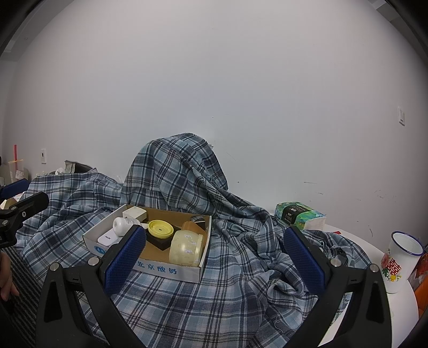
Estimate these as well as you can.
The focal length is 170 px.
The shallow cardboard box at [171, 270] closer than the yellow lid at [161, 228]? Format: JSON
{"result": true}

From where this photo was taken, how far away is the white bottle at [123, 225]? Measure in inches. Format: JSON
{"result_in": 11.0}

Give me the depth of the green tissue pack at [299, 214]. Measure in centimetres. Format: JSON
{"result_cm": 38.8}

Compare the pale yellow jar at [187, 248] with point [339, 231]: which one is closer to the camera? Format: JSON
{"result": "pale yellow jar at [187, 248]"}

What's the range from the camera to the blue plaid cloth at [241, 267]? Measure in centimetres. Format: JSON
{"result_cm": 25.8}

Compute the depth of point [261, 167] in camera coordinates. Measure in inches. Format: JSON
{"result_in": 20.3}

